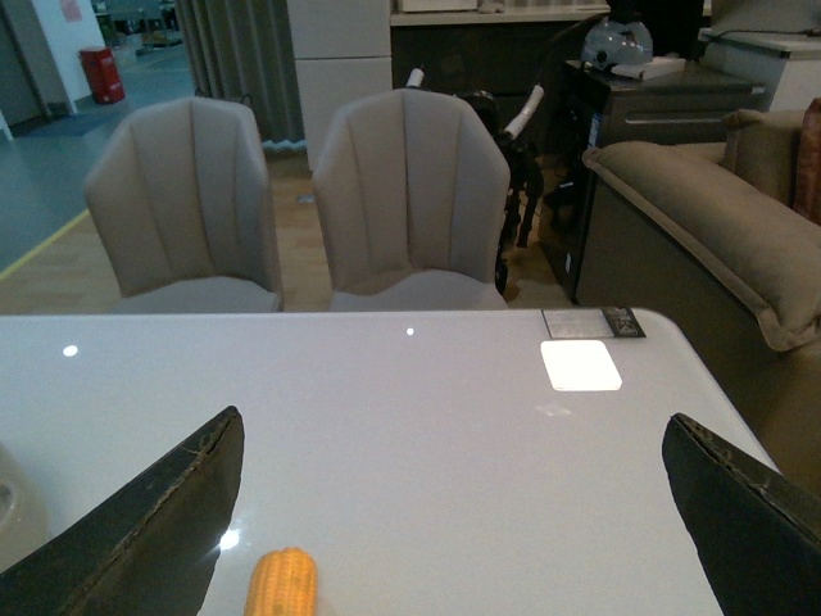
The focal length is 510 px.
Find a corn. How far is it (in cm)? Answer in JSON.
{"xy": [284, 580], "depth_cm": 37.2}
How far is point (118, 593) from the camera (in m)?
0.064
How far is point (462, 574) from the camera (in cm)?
44.0
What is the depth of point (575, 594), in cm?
42.5
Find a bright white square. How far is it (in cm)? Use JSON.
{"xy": [580, 365], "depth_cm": 68.6}
